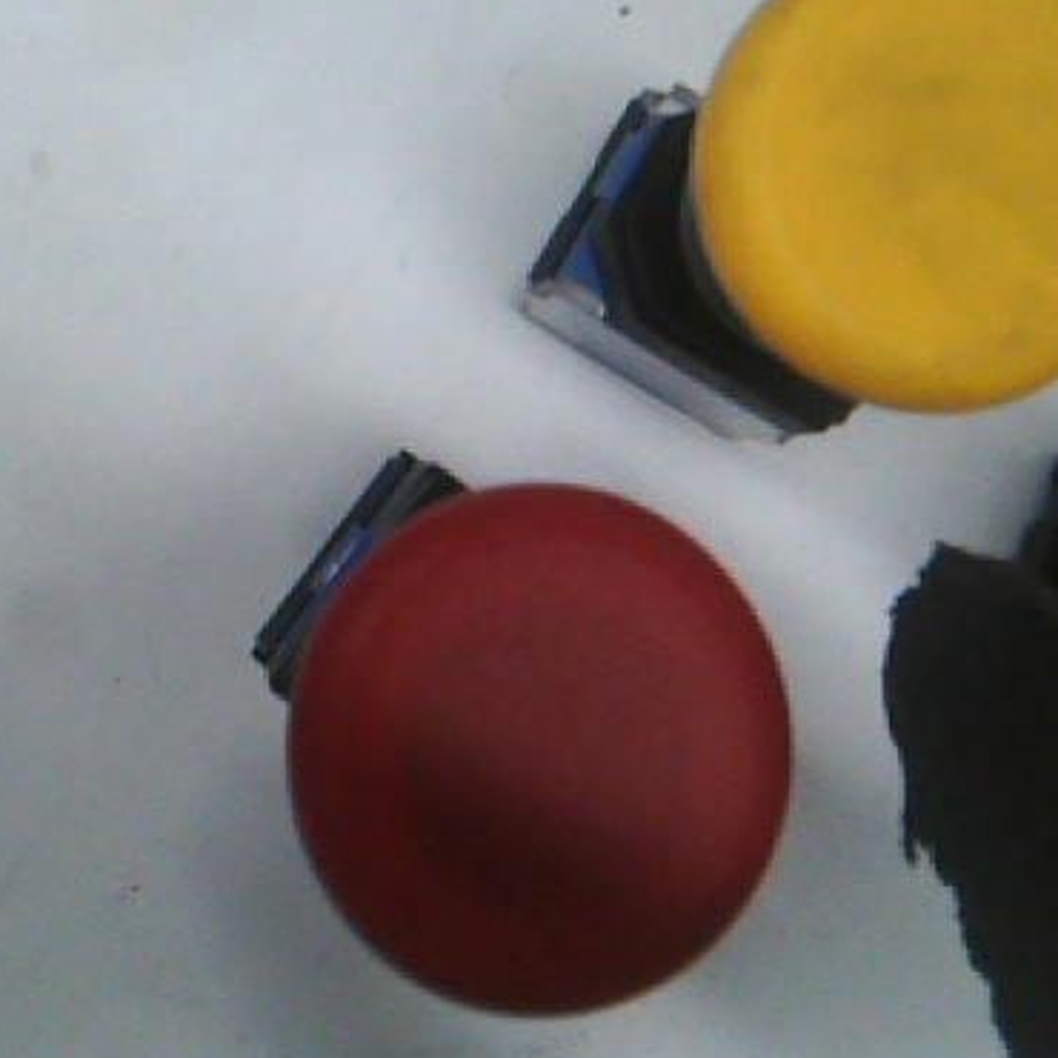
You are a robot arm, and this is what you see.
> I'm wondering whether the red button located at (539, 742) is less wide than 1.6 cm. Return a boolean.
False
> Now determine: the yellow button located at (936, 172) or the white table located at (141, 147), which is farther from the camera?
The white table.
